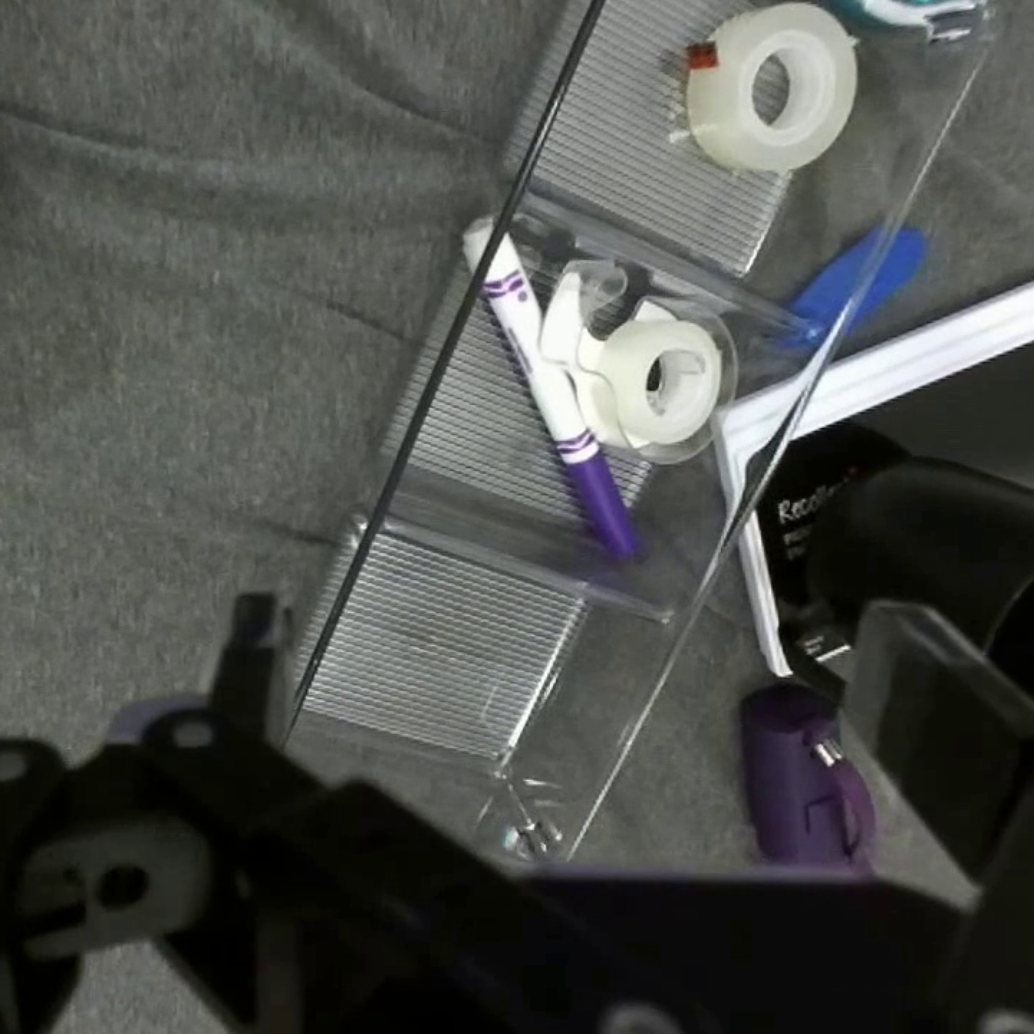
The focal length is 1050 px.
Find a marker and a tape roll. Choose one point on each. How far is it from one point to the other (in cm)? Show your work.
Marker: at (509, 296), depth ≈ 38.4 cm
Tape roll: at (783, 138), depth ≈ 37.5 cm
Difference in the image plane ≈ 11.0 cm
Depth difference = 38.4 − 37.5 = 0.9 cm
Distance = √(difference in the image plane² + depth difference²) = √(11.0² + 0.9²) = 11.0 cm
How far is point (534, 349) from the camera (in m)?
0.393
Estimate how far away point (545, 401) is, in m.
0.403
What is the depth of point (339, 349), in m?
0.387
